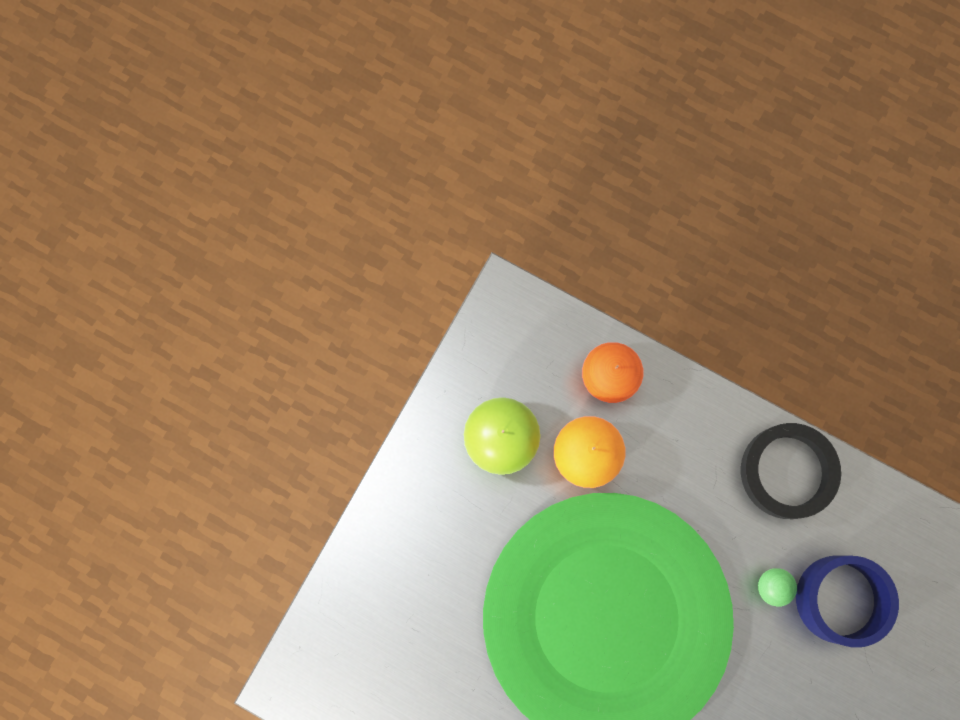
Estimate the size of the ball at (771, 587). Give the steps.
Real size ≈ 3.9 cm
Edge pixels: (758, 587), (796, 587)
Apparent size = 796 − 758 = 38 px
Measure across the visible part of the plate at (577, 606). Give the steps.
Real size ≈ 26.4 cm
Edge pixels: (483, 606), (732, 606)
Apparent size = 732 − 483 = 249 px
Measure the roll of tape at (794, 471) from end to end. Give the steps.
Real size ≈ 10.7 cm
Edge pixels: (741, 471), (840, 471)
Apparent size = 840 − 741 = 99 px
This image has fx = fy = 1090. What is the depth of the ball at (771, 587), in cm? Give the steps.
Depth = focal length × real size / apparent size = 1090 × 3.9 / 38 = 111.9 cm
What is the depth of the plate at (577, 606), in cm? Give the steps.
Depth = focal length × real size / apparent size = 1090 × 26.4 / 249 = 115.6 cm
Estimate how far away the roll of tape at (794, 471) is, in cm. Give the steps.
Depth = focal length × real size / apparent size = 1090 × 10.7 / 99 = 117.8 cm
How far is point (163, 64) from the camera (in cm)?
207.0
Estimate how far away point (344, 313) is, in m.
1.99
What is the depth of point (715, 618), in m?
1.16
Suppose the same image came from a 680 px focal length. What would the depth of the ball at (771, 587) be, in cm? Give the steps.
Depth = focal length × real size / apparent size = 680 × 3.9 / 38 = 69.8 cm
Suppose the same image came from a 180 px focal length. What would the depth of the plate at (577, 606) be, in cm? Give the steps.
Depth = focal length × real size / apparent size = 180 × 26.4 / 249 = 19.1 cm
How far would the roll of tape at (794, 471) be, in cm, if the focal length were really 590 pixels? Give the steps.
Depth = focal length × real size / apparent size = 590 × 10.7 / 99 = 63.8 cm
